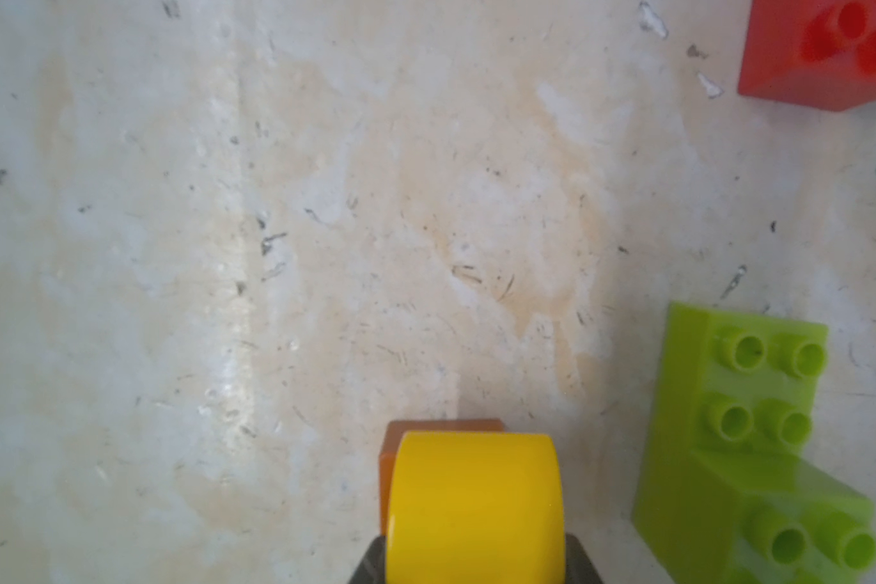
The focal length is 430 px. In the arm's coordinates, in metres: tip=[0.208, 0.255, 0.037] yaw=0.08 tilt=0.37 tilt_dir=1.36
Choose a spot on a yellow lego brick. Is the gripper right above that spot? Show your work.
Yellow lego brick: at (476, 506)
Spot straight below the gripper: (481, 546)
Gap right in the image ≈ -0.003 m
Gap up in the image ≈ 0.019 m
Image right, in the arm's axes = (cos(yaw), sin(yaw)) = (cos(0.08), sin(0.08)) = (0.997, 0.080)
Image up, in the arm's axes = (-sin(yaw), cos(yaw)) = (-0.080, 0.997)
Move = gap right × image right + gap up × image up = -0.003 × (0.997, 0.080) + 0.019 × (-0.080, 0.997) = (-0.005, 0.019) m
Target = tip + move = (0.208, 0.255) + (-0.005, 0.019) = (0.203, 0.274) m
Distance to move = √((-0.005)² + 0.019²) = 0.01965 m
Lined up (within 0.02 m)? 0.01965 < 0.02, so yes
